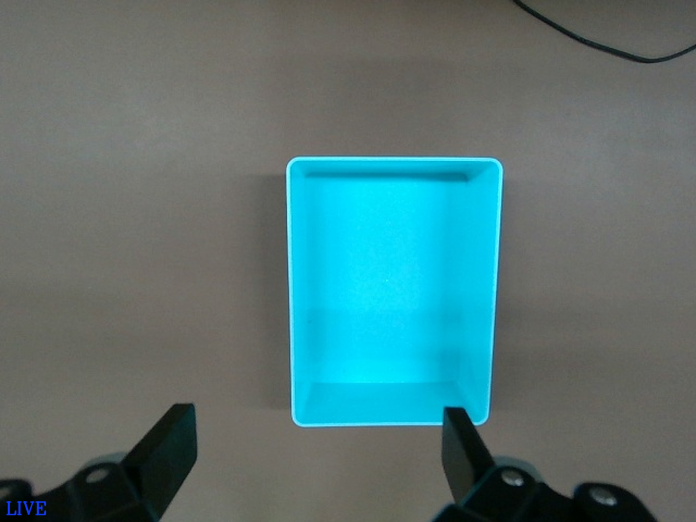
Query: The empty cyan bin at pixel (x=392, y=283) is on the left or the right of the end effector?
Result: Right.
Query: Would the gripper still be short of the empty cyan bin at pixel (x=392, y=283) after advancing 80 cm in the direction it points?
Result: Nope.
